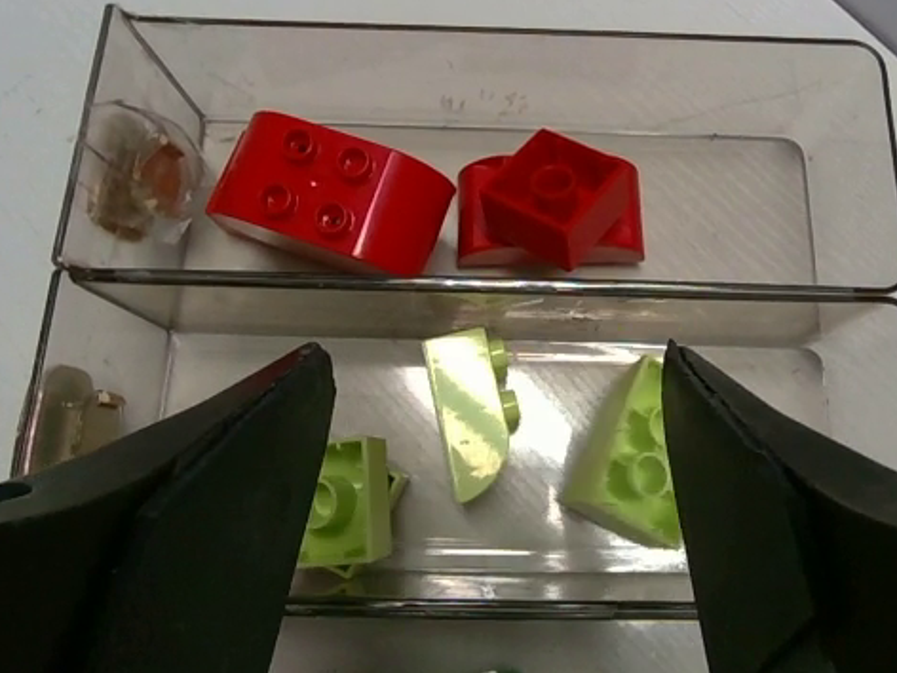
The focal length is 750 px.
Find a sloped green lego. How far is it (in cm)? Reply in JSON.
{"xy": [470, 364], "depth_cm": 21.6}
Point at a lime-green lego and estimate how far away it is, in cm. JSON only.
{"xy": [350, 506], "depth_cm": 19.4}
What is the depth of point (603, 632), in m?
0.229
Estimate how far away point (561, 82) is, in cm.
24.4
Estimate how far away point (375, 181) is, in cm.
20.0
